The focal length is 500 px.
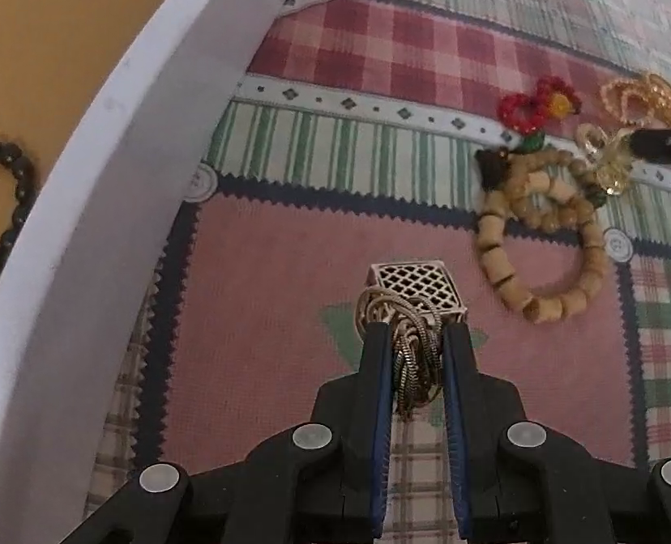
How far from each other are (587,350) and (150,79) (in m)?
0.242

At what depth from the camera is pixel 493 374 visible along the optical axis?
0.231 meters

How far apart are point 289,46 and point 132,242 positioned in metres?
0.167

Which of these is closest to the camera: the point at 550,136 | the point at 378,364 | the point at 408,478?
the point at 378,364

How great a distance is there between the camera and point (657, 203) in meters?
0.294

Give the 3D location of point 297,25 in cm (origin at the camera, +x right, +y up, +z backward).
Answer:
(-2.8, 15.1, -28.3)

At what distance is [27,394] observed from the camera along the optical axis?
0.112 metres

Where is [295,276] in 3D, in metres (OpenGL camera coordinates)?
(-0.019, -0.002, -0.231)

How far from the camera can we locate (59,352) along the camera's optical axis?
0.129 meters

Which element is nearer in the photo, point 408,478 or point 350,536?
point 350,536

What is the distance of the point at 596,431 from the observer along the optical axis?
9.01 inches

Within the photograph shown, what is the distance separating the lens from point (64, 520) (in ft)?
0.501

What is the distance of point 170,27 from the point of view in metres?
0.144

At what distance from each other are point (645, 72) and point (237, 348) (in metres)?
0.393

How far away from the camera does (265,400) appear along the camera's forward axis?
8.27 inches

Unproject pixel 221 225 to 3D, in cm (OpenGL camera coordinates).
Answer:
(-5.4, 2.1, -23.2)

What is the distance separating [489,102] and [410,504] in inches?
9.36

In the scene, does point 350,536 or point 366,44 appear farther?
point 366,44

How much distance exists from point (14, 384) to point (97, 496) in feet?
0.350

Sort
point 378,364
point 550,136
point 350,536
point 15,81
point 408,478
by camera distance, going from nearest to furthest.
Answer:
point 350,536 → point 378,364 → point 408,478 → point 15,81 → point 550,136

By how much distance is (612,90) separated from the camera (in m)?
0.325

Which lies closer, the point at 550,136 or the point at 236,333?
the point at 236,333

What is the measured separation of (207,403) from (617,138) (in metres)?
0.279
